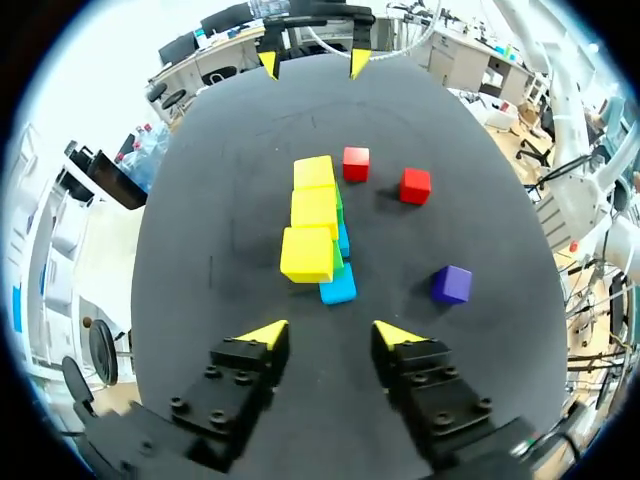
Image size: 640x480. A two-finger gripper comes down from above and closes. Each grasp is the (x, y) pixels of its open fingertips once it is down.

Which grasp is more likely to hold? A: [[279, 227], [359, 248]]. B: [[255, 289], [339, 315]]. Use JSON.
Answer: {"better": "A", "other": "slips"}

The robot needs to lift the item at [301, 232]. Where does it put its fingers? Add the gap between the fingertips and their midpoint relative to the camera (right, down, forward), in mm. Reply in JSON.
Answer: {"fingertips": [[287, 225], [353, 225]], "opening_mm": 54, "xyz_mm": [-8, -16, 170]}

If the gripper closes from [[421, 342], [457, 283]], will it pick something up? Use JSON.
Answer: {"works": false, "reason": "finger_hits_object"}

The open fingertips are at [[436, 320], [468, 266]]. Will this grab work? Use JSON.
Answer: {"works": true}

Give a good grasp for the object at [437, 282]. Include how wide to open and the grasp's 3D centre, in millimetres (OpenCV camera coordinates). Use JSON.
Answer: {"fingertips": [[438, 321], [450, 255]], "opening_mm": 74, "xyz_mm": [121, 44, 192]}

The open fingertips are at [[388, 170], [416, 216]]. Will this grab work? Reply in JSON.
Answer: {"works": true}

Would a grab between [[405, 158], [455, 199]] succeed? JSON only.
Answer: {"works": false, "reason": "misses"}

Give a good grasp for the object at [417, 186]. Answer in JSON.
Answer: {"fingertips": [[391, 187], [432, 194]]}

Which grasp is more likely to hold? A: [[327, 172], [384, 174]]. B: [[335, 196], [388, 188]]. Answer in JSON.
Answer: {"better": "A", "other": "misses"}

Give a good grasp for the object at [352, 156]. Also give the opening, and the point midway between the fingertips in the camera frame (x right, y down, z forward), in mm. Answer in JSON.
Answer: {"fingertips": [[336, 168], [376, 169]], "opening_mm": 51, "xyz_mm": [33, -96, 254]}

